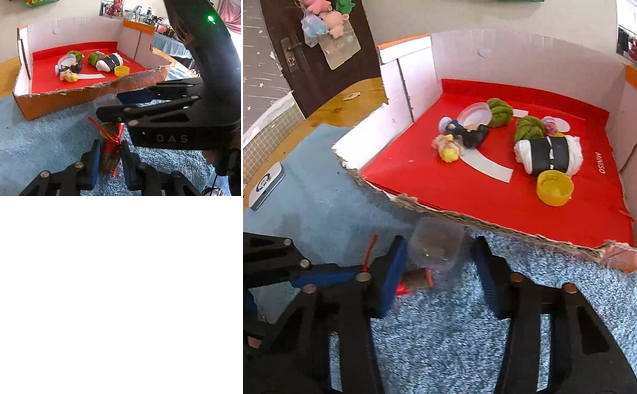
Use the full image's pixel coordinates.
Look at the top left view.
Say the depth of point (123,151).
Answer:
Point (123,151) sits about 3.7 inches away.
Looking at this photo, would you say point (139,64) is nearer to the camera than point (20,127)?
Answer:
No
In this picture, how far from the camera is the blue rug at (16,144)?
Answer:
About 3.5 inches.
In this photo, does point (23,175) lie less than 2 inches from the point the shot was taken from?
Answer:
No
Depth comparison between point (101,134) and point (65,71): which is farther?
Answer:
Point (65,71), by depth.
So how far away from us is point (75,98) in this picture?
Answer:
About 5.5 inches.
